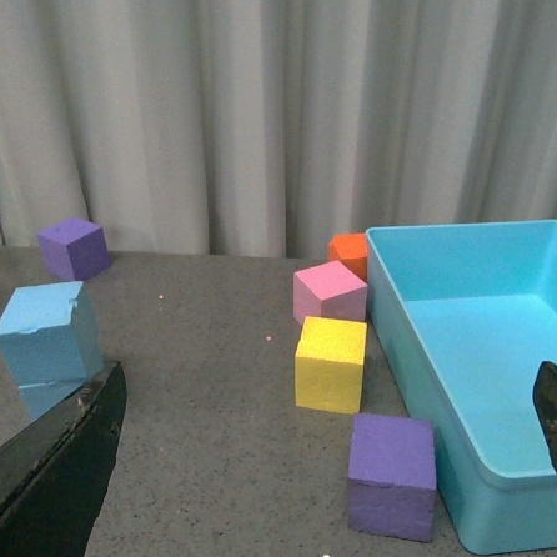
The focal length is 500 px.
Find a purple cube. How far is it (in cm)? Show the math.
Location: (391, 468)
Endpoints: (348, 473), (435, 481)
Apparent span = √((435 − 348)² + (481 − 473)²) = 87 px
Physical span ≈ 5.7 cm
Distance = focal length × physical span / apparent span = 500 × 5.7 / 87 = 32.8 cm
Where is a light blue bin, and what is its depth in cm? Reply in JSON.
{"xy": [473, 304], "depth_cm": 59.5}
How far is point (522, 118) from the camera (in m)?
0.641
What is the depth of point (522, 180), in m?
0.664
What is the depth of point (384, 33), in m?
0.586
